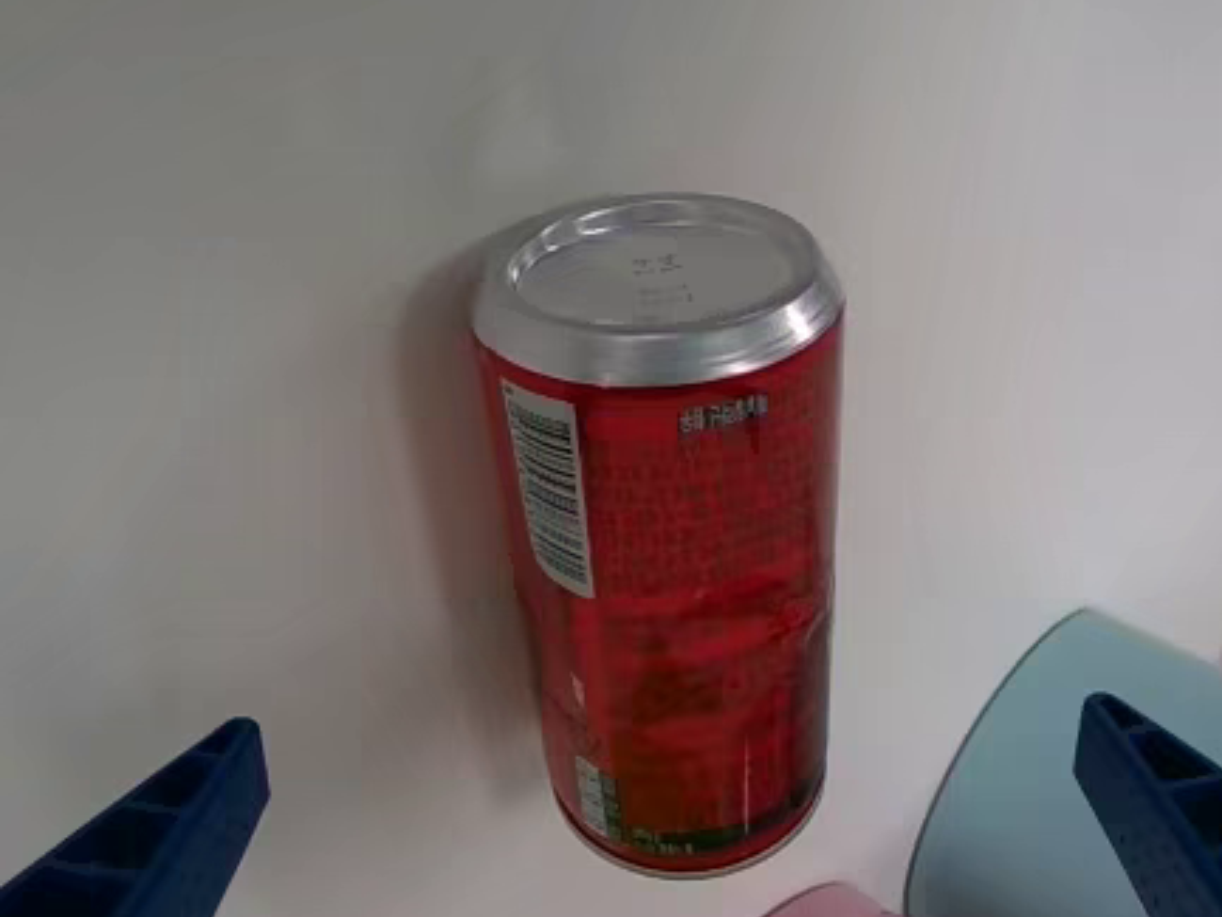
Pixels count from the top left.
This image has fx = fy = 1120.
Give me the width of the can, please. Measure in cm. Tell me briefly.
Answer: roughly 4.8 centimetres
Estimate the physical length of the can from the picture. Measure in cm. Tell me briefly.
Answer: close to 11.0 centimetres
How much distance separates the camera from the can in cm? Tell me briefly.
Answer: 13.8 centimetres.
